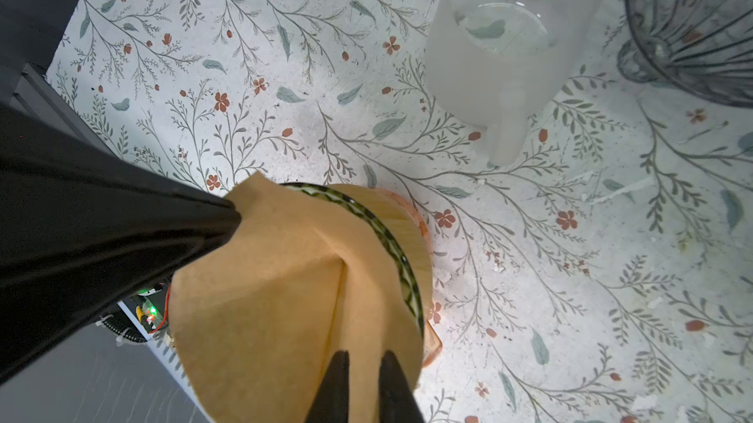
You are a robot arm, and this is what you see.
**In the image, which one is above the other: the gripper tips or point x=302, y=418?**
the gripper tips

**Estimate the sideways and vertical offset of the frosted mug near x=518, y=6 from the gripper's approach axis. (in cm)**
12.3 centimetres to the right and 11.7 centimetres up

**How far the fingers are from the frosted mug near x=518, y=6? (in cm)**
26.1 centimetres

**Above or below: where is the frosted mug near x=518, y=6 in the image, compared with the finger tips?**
above

